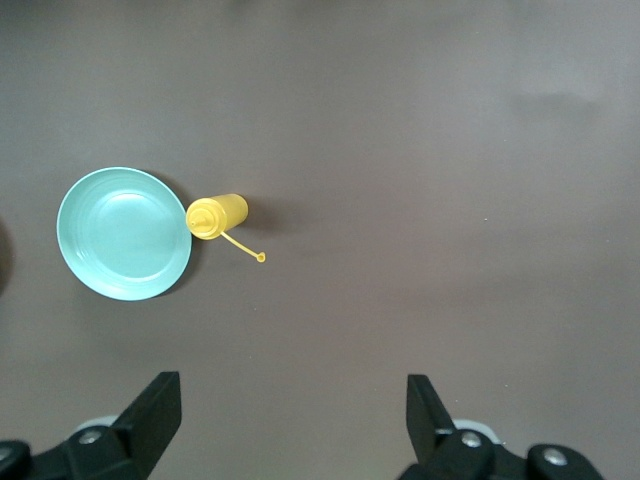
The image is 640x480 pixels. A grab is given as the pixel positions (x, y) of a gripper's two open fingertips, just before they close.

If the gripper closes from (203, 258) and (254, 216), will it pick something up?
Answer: No

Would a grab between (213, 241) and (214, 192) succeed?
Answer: Yes

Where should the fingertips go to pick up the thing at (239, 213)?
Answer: [[198, 190], [222, 243]]

